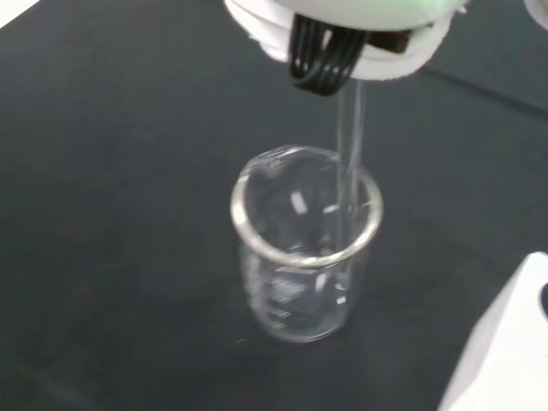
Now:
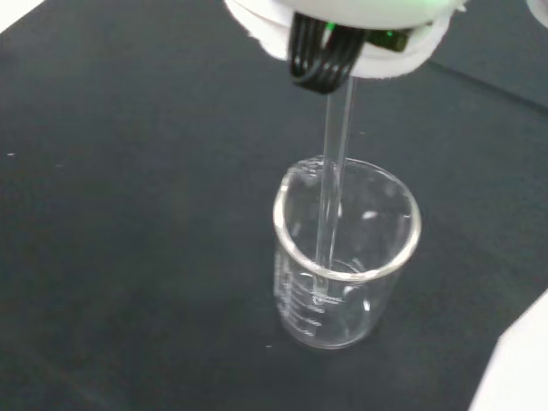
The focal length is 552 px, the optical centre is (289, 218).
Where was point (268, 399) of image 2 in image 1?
[239, 394]
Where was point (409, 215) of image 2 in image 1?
[368, 202]
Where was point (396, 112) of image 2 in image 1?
[371, 108]
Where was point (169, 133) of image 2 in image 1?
[143, 134]
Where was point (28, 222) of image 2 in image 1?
[1, 225]
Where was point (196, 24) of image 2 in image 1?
[171, 27]
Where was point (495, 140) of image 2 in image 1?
[470, 132]
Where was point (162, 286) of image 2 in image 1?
[134, 284]
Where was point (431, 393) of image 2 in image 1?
[404, 384]
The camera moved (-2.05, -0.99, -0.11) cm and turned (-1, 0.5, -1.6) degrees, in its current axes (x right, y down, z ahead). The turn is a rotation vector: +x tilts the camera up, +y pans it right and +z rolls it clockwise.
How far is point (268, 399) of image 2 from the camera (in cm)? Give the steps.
Match in image 1: (239, 394)
Lens distortion: small
With the camera's turn undone = (239, 394) rotated by (1, -0.5, 1.6) degrees = (230, 382)
Parallax in x = 230 - 268 = -38 px
Pixels from centre = 230 - 289 = -59 px
Depth = (focal length * move right - pixels from centre * move ahead) / parallax = (552 * (-2.05) - (-59) * (-0.11)) / (-38) = (-1131.6 - 6.49) / (-38) = -1138.09 / (-38) = 29.9 cm
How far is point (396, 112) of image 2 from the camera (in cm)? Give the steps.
Match in image 1: (371, 108)
Lens distortion: small
With the camera's turn undone = (371, 108) rotated by (1, -0.5, 1.6) degrees = (370, 100)
Parallax in x = 370 - 396 = -26 px
Pixels from centre = 370 - 289 = 81 px
Depth = (focal length * move right - pixels from centre * move ahead) / parallax = (552 * (-2.05) - 81 * (-0.11)) / (-26) = (-1131.6 - (-8.91)) / (-26) = -1122.69 / (-26) = 43.2 cm
